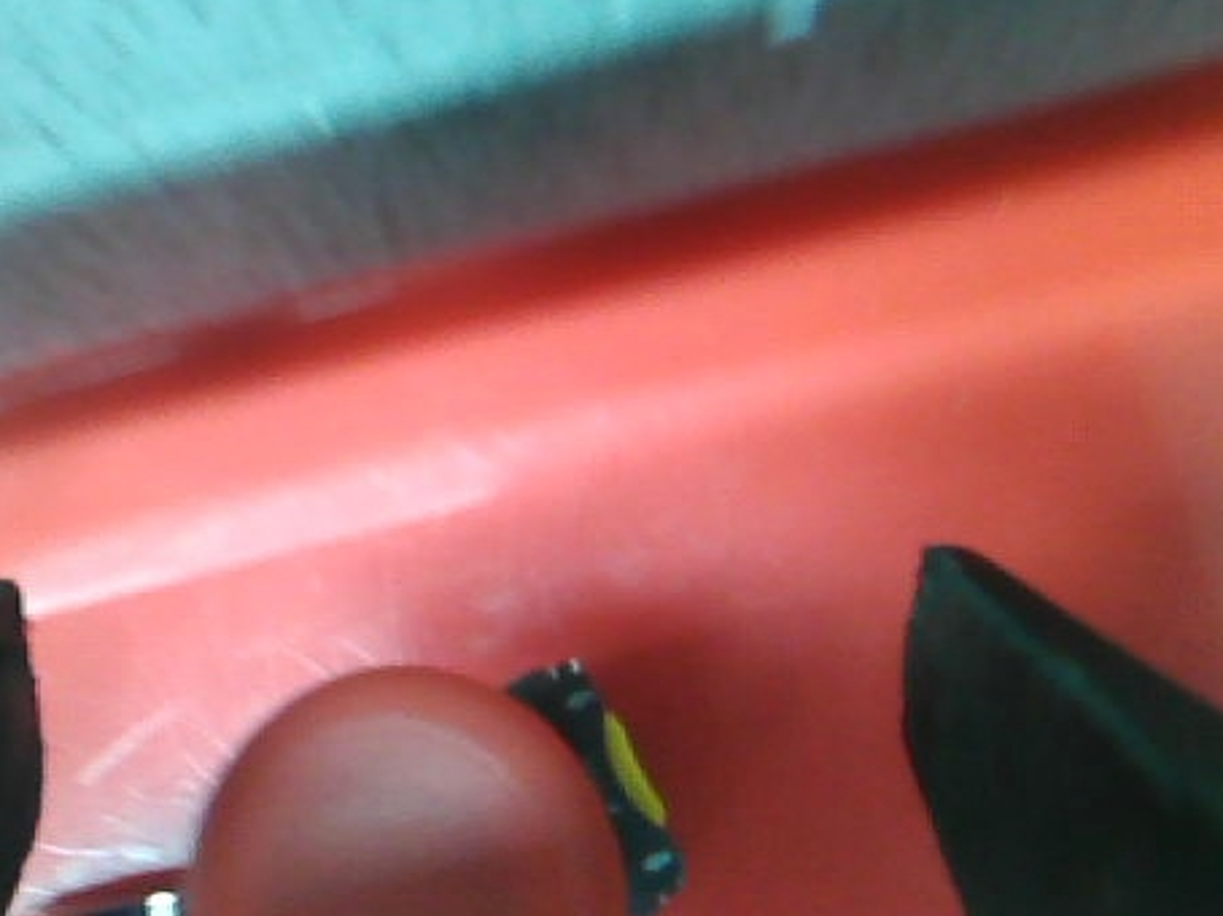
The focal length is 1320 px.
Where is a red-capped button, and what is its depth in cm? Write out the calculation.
Location: (386, 820)
Opposite edges: (203, 823), (612, 823)
Apparent span = 612 - 203 = 409 px
Actual span: about 3.3 cm
Distance from the camera = focal length * actual span / apparent span = 1320 * 3.3 / 409 = 10.7 cm
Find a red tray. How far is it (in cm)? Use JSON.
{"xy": [820, 443], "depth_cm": 17.7}
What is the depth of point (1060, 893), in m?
0.091
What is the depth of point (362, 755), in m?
0.104
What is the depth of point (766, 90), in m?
0.145
